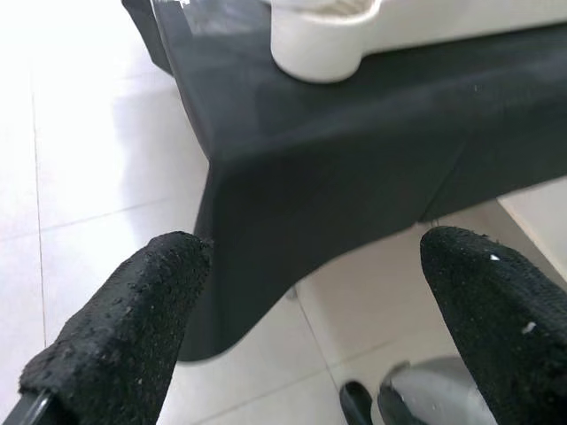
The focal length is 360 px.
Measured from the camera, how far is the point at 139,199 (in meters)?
0.96

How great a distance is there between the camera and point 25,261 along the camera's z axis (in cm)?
83.8

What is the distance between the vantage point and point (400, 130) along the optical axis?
9.20 inches

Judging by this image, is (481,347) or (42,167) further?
(42,167)

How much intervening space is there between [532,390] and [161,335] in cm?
6.7

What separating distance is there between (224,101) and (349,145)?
3.25 inches

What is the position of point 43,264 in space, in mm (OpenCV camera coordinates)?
(-567, 122, 840)

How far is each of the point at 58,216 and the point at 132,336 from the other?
1.00m

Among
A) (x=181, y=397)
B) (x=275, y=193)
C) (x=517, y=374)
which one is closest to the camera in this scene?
(x=517, y=374)

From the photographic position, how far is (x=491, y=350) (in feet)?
0.23

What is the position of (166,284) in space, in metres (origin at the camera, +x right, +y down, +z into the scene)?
(-0.025, 0.015, 0.075)

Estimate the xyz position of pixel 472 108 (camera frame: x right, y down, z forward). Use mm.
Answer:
(126, -70, 243)

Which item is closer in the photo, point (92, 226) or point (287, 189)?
point (287, 189)

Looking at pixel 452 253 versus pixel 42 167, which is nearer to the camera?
pixel 452 253

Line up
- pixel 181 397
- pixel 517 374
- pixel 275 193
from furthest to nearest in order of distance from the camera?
1. pixel 181 397
2. pixel 275 193
3. pixel 517 374

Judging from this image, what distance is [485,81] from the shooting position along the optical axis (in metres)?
0.25

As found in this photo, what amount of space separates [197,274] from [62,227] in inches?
37.75

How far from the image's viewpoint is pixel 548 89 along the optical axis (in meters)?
0.25

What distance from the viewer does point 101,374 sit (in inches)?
2.15

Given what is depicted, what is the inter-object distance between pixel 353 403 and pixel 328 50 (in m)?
0.72

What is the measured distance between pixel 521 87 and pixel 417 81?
0.245 ft

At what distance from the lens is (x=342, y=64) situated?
0.740ft

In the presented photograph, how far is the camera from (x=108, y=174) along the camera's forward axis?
3.220 ft
